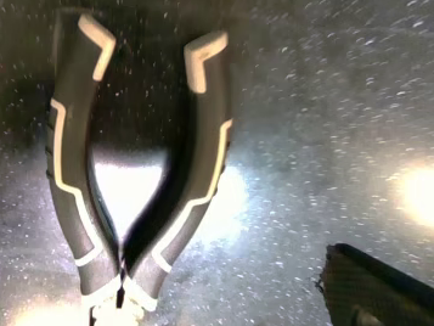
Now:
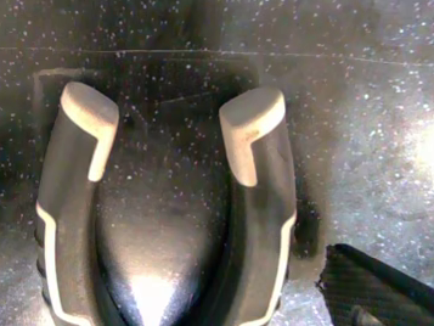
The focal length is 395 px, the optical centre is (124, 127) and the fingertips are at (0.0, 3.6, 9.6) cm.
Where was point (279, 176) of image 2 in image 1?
[220, 89]
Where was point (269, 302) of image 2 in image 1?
[209, 185]
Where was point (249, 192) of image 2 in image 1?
[200, 100]
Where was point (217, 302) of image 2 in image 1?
[172, 191]
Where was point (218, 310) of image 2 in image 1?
[173, 197]
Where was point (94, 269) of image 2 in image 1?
[87, 155]
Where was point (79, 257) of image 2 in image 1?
[80, 138]
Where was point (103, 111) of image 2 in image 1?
[107, 33]
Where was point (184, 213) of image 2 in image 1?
[154, 126]
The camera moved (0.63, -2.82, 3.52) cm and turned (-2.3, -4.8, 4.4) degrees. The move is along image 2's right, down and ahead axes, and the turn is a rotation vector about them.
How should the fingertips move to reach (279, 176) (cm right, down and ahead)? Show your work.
Match in image 1: (220, 89)
Lens distortion: small
Without the rotation = (220, 89) rotated by (2.3, 4.8, -4.4) degrees = (252, 63)
Parallax in y = 63 − 176 = -113 px
Pixels from centre = 63 − 127 = -64 px
Depth = (focal length × move down − pixels from centre × move ahead) / parallax = (395 × (-2.82) − (-64) × 3.52) / (-113) = (-1113.9 − (-225.28)) / (-113) = -888.62 / (-113) = 7.9 cm
Right of the camera = (x − centre x) × depth / focal length = (279 − 124) × 7.9 / 395 = 3.1 cm
Down from the camera = (y − centre y) × depth / focal length = (176 − 127) × 7.9 / 395 = 1.0 cm
From the fingertips = (right, down, depth) − fingertips = (3.1, 1.0, 7.9) − (0.0, 3.6, 9.6) = (3.1, -2.6, -1.7) cm
Between the fingers? no
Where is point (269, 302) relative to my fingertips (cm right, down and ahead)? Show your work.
Match in image 1: (209, 185)
Lens distortion: small
Without the rotation = (209, 185) rotated by (2.3, 4.8, -4.4) degrees = (248, 162)
Parallax in y = 162 − 302 = -140 px
Pixels from centre = 162 − 127 = 35 px
Depth = (focal length × move down − pixels from centre × move ahead) / parallax = (395 × (-2.82) − 35 × 3.52) / (-140) = (-1113.9 − 123.2) / (-140) = -1237.1 / (-140) = 8.8 cm
Right of the camera = (x − centre x) × depth / focal length = (269 − 124) × 8.8 / 395 = 3.2 cm
Down from the camera = (y − centre y) × depth / focal length = (302 − 127) × 8.8 / 395 = 3.9 cm
From the fingertips = (right, down, depth) − fingertips = (3.2, 3.9, 8.8) − (0.0, 3.6, 9.6) = (3.2, 0.3, -0.8) cm
Between the fingers? maybe
